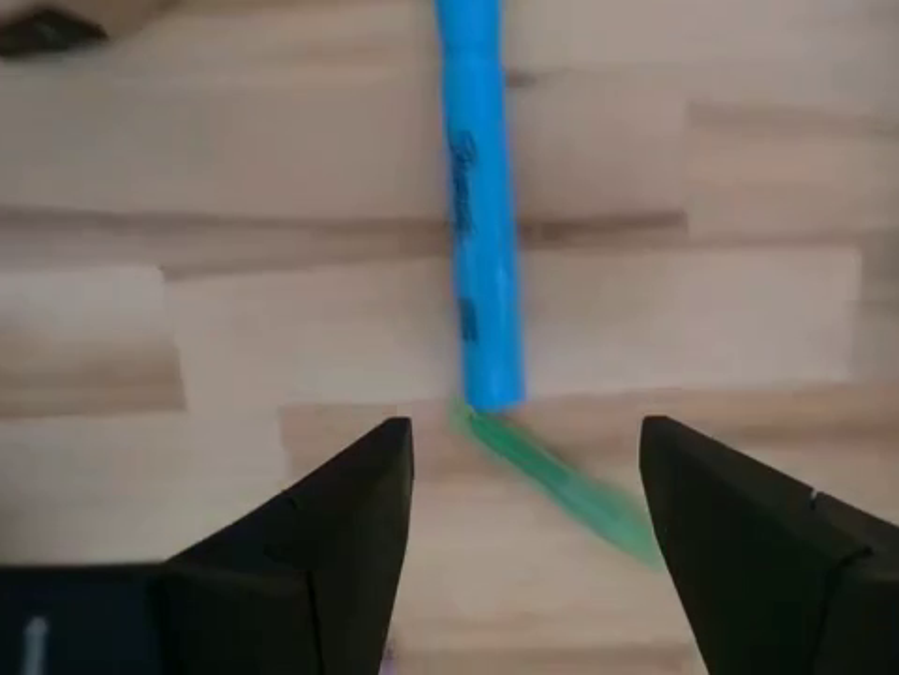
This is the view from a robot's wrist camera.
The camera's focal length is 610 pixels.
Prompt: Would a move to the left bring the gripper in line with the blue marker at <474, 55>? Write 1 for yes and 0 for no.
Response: 1

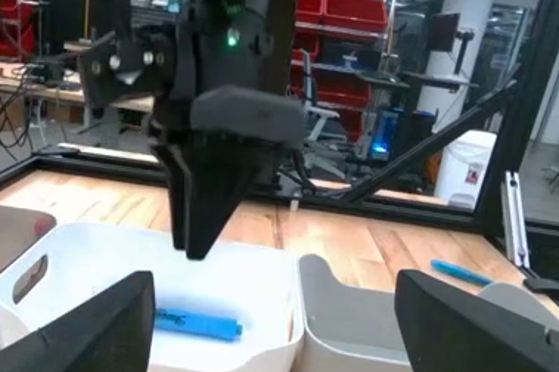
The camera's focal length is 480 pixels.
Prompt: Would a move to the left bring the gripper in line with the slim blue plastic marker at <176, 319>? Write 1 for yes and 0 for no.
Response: 1

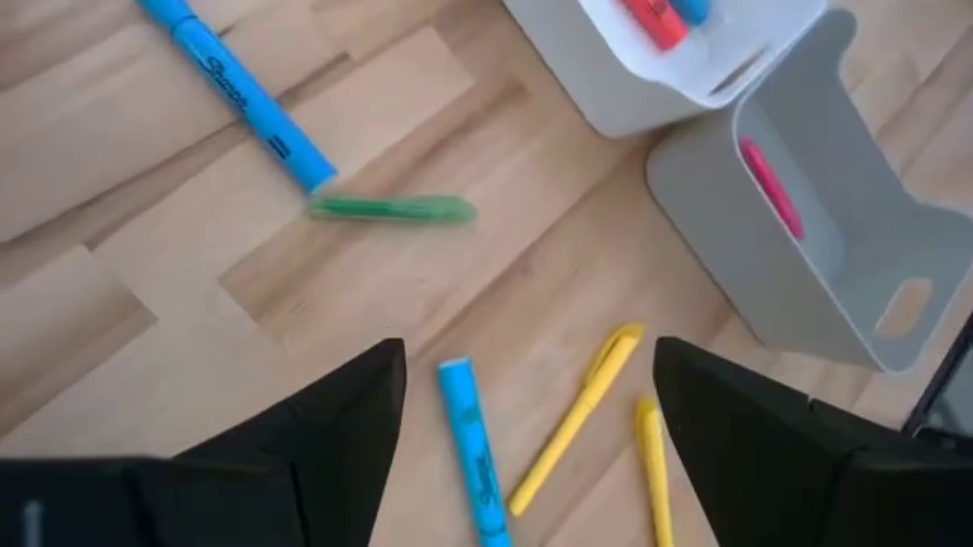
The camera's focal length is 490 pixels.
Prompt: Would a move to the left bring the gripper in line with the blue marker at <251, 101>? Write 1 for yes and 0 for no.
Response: 1

